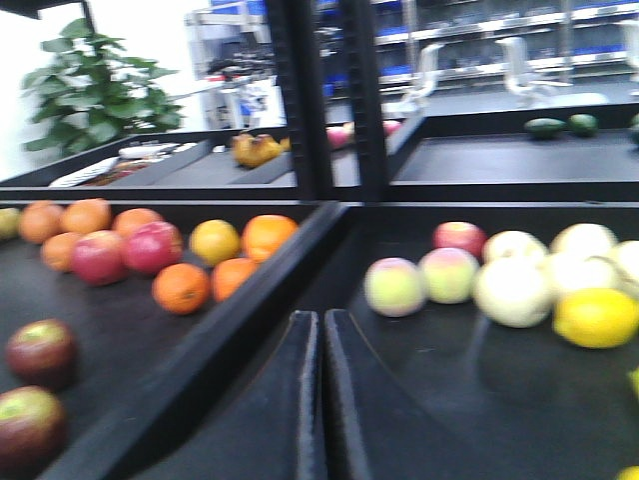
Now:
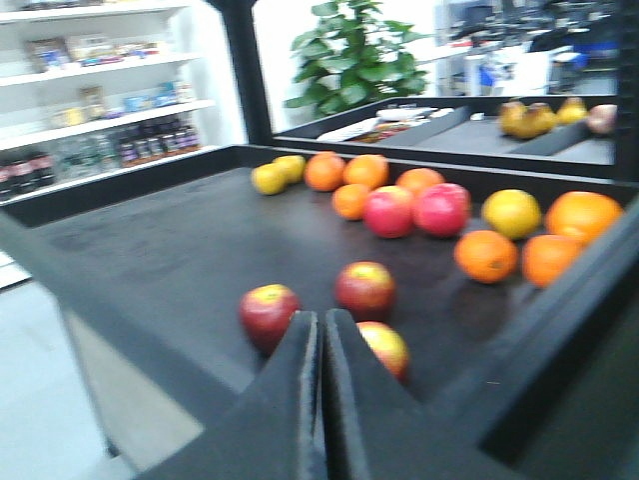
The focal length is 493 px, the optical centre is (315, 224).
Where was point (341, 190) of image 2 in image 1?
[49, 241]
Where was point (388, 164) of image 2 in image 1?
[110, 207]
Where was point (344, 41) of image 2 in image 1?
[87, 78]
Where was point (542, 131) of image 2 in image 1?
[268, 159]
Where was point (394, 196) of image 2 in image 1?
[100, 241]
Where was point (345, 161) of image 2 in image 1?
[64, 208]
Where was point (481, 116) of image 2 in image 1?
[222, 148]
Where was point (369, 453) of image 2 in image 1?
on the gripper
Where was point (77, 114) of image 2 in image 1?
out of view
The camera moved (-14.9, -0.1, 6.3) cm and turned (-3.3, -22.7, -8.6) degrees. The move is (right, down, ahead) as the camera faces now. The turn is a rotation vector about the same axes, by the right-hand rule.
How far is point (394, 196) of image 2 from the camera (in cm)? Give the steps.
Same point in image 1: (100, 241)
Lens distortion: small
Corrected for the turn = (100, 241) rotated by (3.3, 22.7, 8.6) degrees = (309, 196)
Parallax in x = 309 - 394 = -85 px
Pixels from centre = 309 - 315 = -6 px
Depth = (focal length · move right - pixels from centre · move ahead) / parallax = (493 · (-14.9) - (-6) · 6.3) / (-85) = (-7345.7 - (-37.8)) / (-85) = -7307.9 / (-85) = 86.0 cm
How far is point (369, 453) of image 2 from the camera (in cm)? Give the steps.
Same point in image 1: it moves with the camera, so can't triangulate
Depth ≈ 6.4 cm
